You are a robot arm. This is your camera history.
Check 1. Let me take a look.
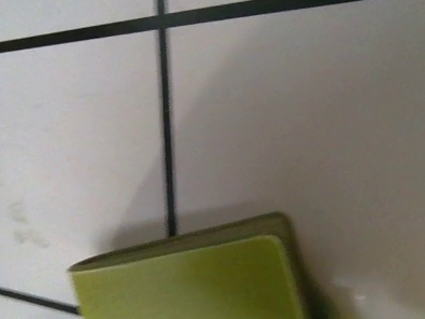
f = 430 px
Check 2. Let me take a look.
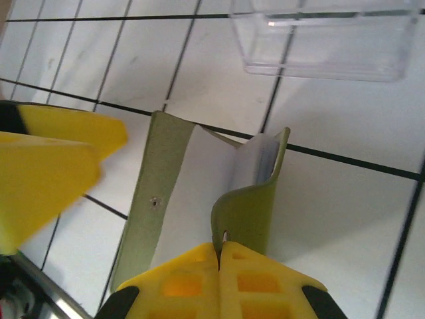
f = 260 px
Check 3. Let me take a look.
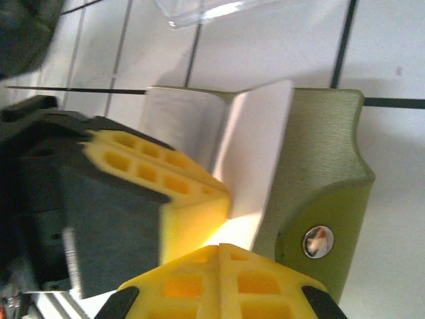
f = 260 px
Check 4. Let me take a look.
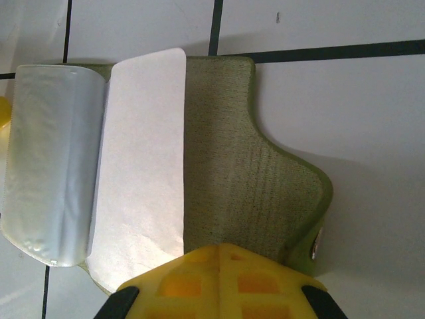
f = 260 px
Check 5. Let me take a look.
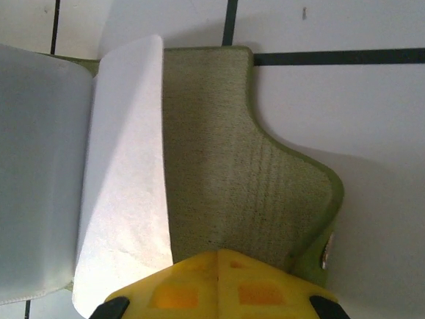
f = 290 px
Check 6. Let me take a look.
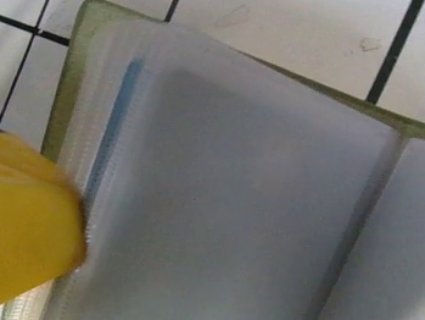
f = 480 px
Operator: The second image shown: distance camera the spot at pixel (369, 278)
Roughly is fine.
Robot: 15 cm
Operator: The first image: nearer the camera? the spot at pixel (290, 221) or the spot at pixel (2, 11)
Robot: The spot at pixel (290, 221)
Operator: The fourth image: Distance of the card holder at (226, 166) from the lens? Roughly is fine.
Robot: 9 cm
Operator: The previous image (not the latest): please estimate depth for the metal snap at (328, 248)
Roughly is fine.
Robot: 8 cm
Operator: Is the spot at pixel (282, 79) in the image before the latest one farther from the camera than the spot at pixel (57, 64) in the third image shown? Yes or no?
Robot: No
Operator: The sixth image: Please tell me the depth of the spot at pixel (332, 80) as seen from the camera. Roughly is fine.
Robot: 15 cm
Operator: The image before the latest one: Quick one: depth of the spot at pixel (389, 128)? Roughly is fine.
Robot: 7 cm
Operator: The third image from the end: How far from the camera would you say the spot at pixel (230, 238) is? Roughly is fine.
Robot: 9 cm
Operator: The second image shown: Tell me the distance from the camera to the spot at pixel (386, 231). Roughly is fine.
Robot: 15 cm
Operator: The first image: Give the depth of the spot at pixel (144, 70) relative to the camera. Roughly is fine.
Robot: 13 cm
